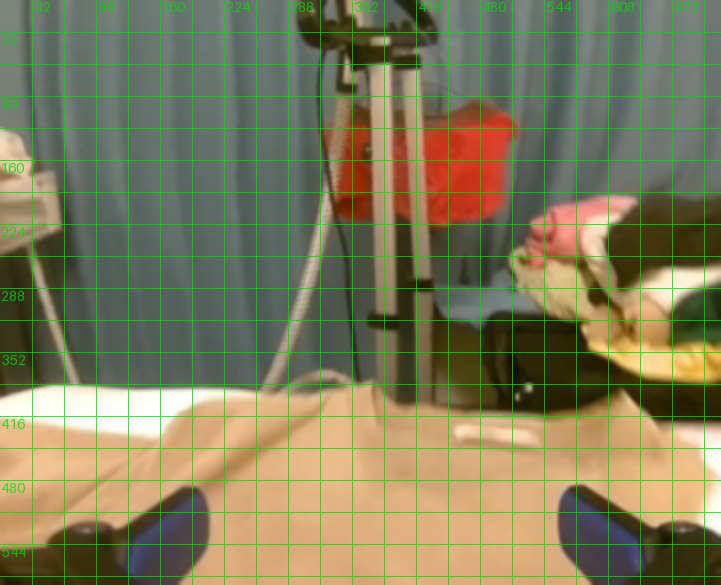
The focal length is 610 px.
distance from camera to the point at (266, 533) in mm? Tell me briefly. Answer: About 310 mm.
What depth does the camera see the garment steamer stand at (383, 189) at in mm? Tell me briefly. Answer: Close to 894 mm.
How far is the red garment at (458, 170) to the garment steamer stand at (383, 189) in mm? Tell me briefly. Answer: Estimated: 179 mm.
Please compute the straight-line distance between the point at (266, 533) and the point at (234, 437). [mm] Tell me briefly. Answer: Just about 70 mm.
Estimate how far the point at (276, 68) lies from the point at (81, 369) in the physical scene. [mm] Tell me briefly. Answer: Roughly 1131 mm.
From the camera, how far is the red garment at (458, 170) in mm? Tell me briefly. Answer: 1007 mm from the camera.
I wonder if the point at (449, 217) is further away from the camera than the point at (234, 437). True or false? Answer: true
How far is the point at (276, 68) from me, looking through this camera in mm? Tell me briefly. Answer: I'd estimate 1412 mm.
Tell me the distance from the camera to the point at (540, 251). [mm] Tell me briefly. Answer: Roughly 1144 mm from the viewpoint.
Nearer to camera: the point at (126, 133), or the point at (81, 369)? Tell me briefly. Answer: That's the point at (126, 133).
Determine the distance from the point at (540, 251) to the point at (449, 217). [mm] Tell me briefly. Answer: Estimated: 221 mm.
